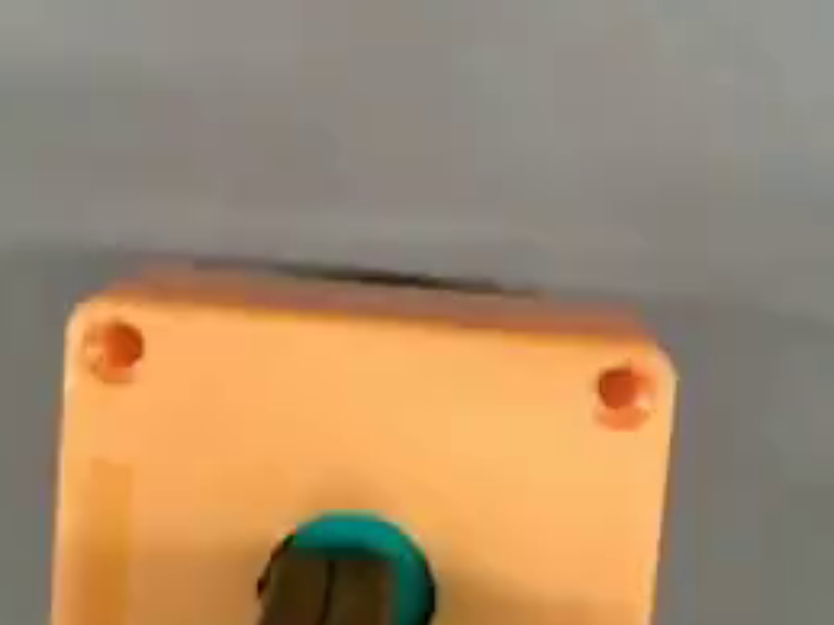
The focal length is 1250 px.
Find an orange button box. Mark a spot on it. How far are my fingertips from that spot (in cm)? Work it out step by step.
Where the fingertips would meet: pixel (338, 623), depth ≈ 15.6 cm
Orange button box: pixel (175, 455), depth ≈ 16.6 cm
Ahead = object depth - fingertip depth = 16.6 - 15.6 = 1.0 cm
Right of the fingertips ≈ -2.2 cm
Down from the fingertips ≈ -1.9 cm
Straight-line distance = √(ahead² + right² + down²) = √(1.0² + (-2.2)² + (-1.9)²) = 3.1 cm
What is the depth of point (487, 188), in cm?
22.7
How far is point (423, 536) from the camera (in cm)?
16.5
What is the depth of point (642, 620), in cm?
16.5
